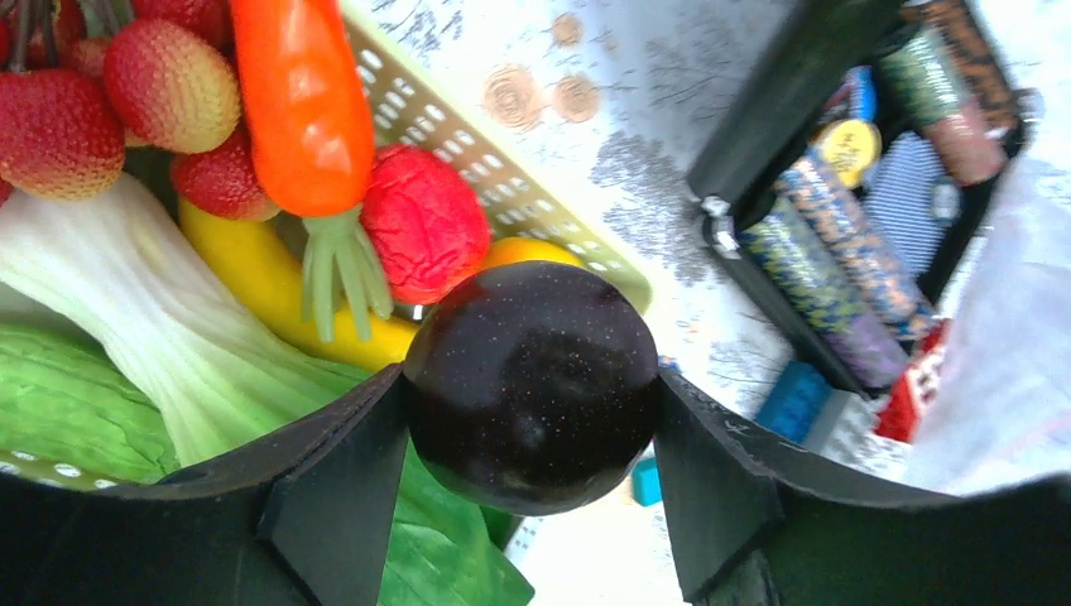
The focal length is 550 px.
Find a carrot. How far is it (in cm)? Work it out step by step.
Pixel: (302, 95)
Edge pixels: (258, 176), (372, 157)
Size in pixels = sqrt((372 - 258)^2 + (176 - 157)^2) = 116 px
Real size: about 3.8 cm
Depth = focal length * real size / size in pixels = 550 * 3.8 / 116 = 18.0 cm
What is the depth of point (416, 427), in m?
0.13
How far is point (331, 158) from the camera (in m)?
0.18
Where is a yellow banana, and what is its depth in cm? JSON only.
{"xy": [243, 251], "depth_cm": 21.8}
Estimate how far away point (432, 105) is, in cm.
21.0
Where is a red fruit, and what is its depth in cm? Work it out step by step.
Pixel: (61, 129)
Edge pixels: (62, 68), (62, 200)
Size in pixels = 200 - 68 = 132 px
Real size: about 3.8 cm
Depth = focal length * real size / size in pixels = 550 * 3.8 / 132 = 15.8 cm
